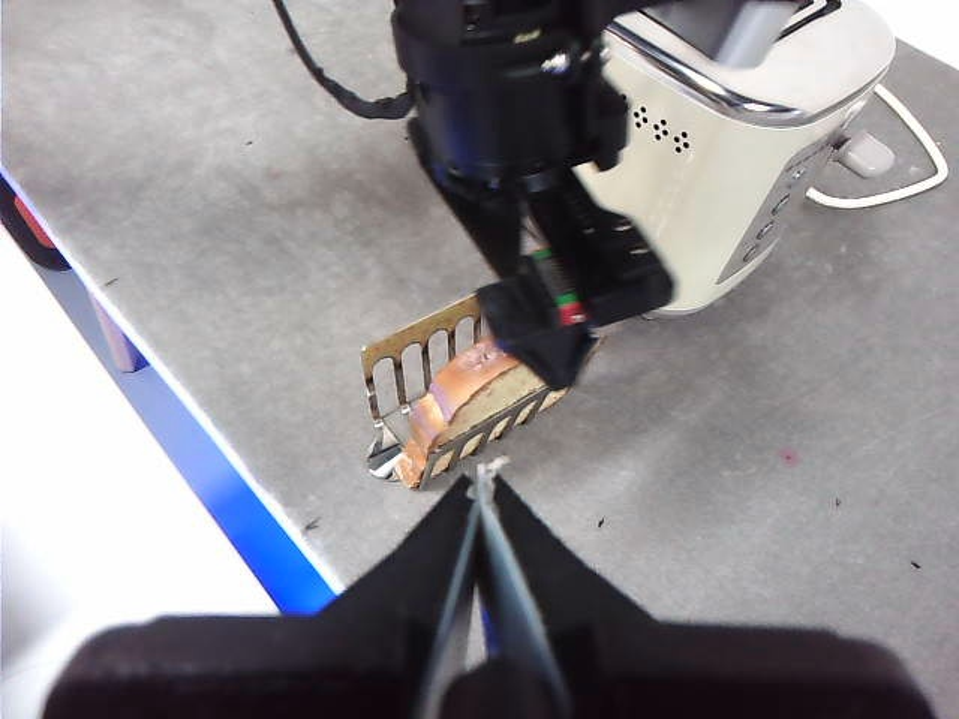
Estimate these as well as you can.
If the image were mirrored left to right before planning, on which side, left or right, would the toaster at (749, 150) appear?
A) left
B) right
A)
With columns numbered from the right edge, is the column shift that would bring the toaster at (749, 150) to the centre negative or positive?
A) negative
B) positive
B)
